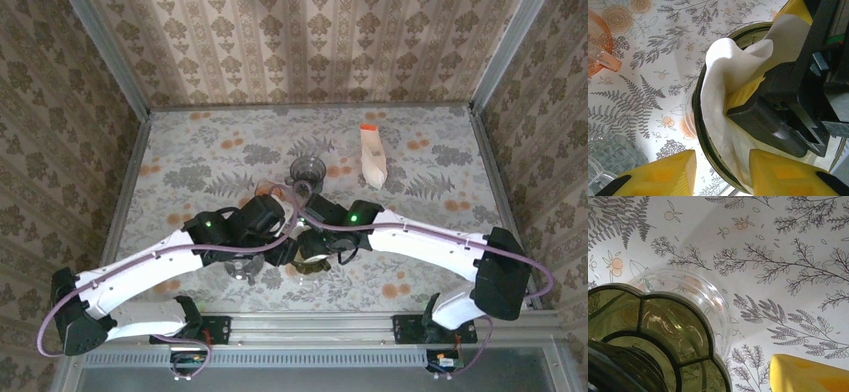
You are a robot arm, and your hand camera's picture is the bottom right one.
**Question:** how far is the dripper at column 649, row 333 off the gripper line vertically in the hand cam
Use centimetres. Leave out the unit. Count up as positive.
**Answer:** 0.3

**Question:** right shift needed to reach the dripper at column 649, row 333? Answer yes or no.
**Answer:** No

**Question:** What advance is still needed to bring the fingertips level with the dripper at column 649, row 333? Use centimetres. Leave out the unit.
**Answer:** 1.7

